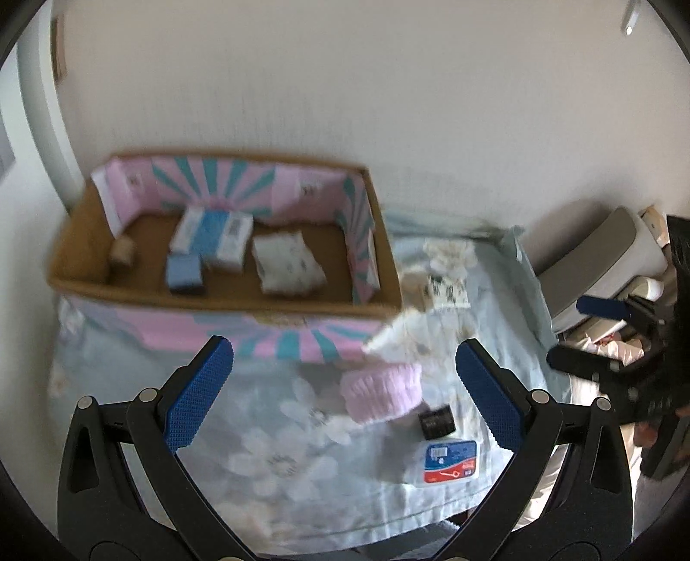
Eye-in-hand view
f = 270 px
(1) distance from camera to the spot at x=185, y=335? Tell me briefly.
Solution: Approximately 20.3 centimetres.
(2) More than 7.4 centimetres between the camera and the spot at x=181, y=301?
Solution: yes
(3) Which would the camera see as farther away: the spot at x=346, y=143 or the spot at x=241, y=385? Answer in a sentence.
Solution: It would be the spot at x=346, y=143.
(4) I need to know: is the spot at x=189, y=83 nearer the camera than the spot at x=473, y=354 is?
Solution: no
(5) I want to know how far the spot at x=274, y=261 is from the camera. Answer in a sentence.
Solution: The depth is 28.3 centimetres.
(6) So how far is the spot at x=185, y=335 from the spot at x=189, y=83? Tell me briefly.
Solution: roughly 24.2 centimetres
